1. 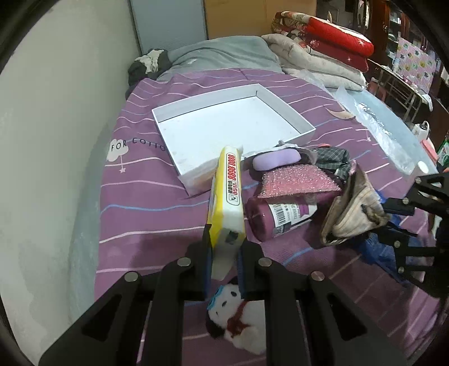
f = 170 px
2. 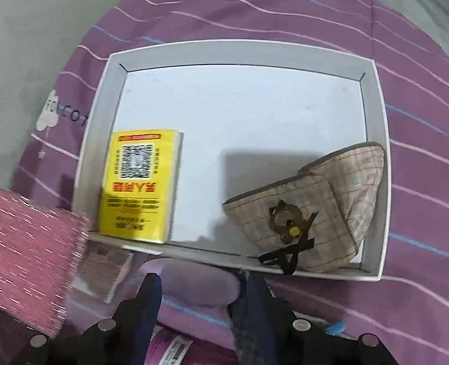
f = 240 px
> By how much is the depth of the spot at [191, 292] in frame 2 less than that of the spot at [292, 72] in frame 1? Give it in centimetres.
51.0 cm
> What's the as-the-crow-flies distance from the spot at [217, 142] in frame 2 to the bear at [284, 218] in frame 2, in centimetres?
9.0 cm
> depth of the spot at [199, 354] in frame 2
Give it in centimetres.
13.8 cm
